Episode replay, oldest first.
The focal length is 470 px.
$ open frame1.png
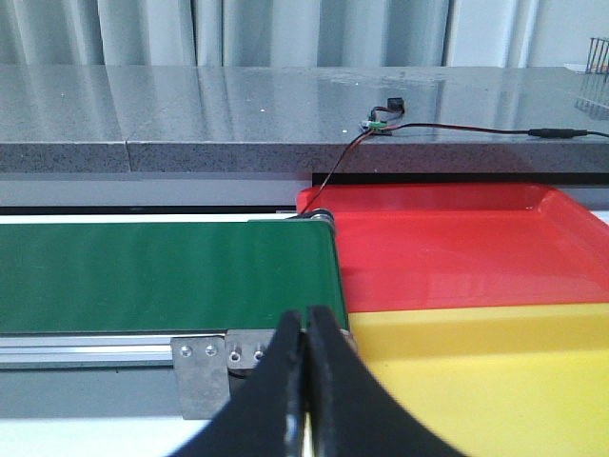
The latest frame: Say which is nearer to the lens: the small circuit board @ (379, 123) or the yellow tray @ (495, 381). The yellow tray
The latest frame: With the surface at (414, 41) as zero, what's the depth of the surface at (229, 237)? About -77.9 cm
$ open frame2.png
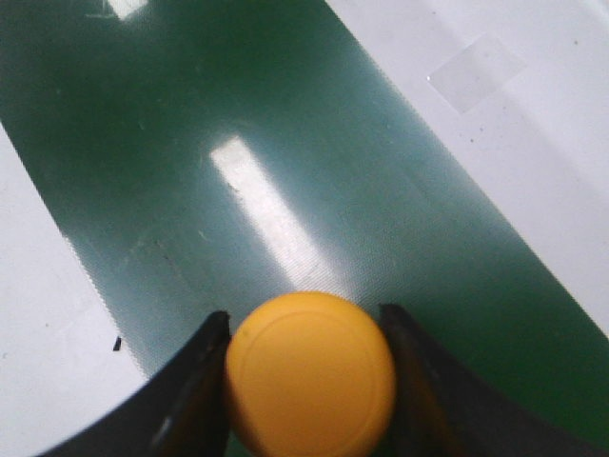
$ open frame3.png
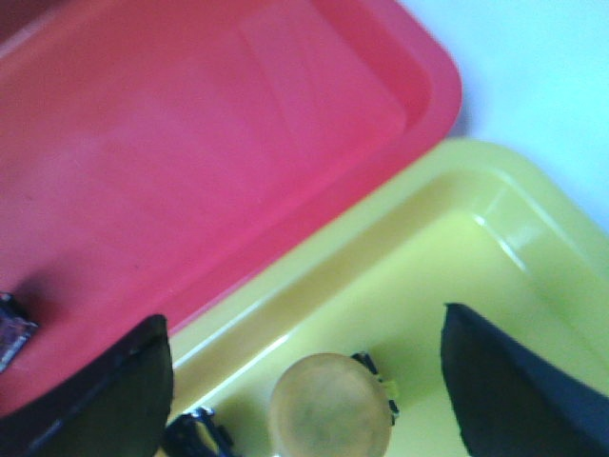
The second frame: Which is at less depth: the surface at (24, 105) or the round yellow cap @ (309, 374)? The round yellow cap @ (309, 374)
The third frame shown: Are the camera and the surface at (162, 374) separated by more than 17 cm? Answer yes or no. No
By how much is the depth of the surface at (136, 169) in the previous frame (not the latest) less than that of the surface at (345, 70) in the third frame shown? 6.9 cm
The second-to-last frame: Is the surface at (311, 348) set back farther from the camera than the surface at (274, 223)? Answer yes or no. No
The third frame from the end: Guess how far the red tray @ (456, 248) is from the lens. About 52.1 cm
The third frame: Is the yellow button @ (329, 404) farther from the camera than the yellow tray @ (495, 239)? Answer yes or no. No
